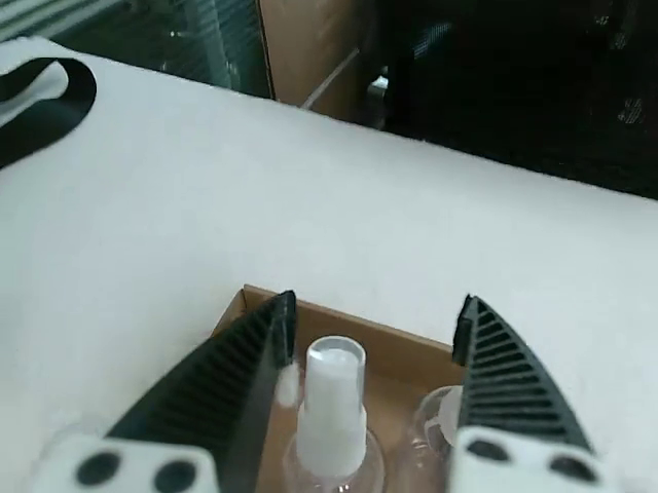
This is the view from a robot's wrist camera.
which one is more distant the surface at (545, 445) or the surface at (451, 181)
Options: the surface at (451, 181) | the surface at (545, 445)
-> the surface at (451, 181)
From the surface at (279, 164), how far is the surface at (391, 236)?
Options: 77 millimetres | 277 millimetres | 146 millimetres | 525 millimetres
-> 146 millimetres
Checking: how far is the surface at (545, 445) from the surface at (527, 201)?
Options: 117 millimetres | 208 millimetres | 372 millimetres | 666 millimetres
-> 372 millimetres
What's the depth of the surface at (193, 422) in this frame?
Options: 181 millimetres | 61 millimetres | 126 millimetres | 88 millimetres
-> 88 millimetres
Estimate depth: the surface at (279, 164).
Options: 469 millimetres | 307 millimetres
-> 469 millimetres
What is the Euclidean distance between the surface at (94, 427) and the surface at (451, 181)?
Options: 348 millimetres | 169 millimetres
-> 348 millimetres
